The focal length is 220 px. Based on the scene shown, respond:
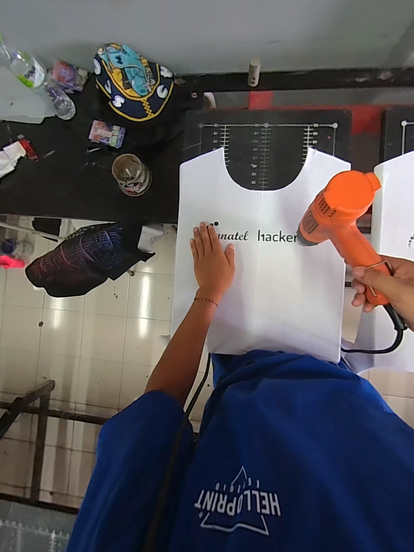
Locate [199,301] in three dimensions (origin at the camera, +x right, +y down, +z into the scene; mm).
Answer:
(-16, 56, 482)

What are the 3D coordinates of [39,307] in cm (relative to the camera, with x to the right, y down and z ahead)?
(-131.6, 24.5, 172.1)

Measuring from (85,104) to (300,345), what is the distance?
93.0cm

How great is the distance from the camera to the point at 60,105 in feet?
2.22

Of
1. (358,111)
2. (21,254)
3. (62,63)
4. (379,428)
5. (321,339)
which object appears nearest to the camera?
(379,428)

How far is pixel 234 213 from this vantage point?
0.54 m

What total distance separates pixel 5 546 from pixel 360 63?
169.0 cm

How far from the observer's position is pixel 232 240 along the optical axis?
53.6 centimetres

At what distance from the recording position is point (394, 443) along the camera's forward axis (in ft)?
0.87

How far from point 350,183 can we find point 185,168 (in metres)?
0.39

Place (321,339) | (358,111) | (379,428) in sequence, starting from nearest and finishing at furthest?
(379,428)
(321,339)
(358,111)

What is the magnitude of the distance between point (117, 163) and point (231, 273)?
0.47 metres

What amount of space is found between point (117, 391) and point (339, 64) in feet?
6.64

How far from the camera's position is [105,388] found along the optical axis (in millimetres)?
1631

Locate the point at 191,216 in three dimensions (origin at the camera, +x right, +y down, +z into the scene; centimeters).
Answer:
(-3.9, -14.6, 53.8)

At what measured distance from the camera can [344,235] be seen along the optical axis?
0.32 meters

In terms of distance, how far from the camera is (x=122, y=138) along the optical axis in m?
0.66

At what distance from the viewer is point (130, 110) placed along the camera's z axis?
632 millimetres

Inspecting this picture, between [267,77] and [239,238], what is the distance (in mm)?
397

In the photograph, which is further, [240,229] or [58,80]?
[58,80]

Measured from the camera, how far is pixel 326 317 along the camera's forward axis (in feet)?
1.67

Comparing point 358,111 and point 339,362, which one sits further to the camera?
point 358,111
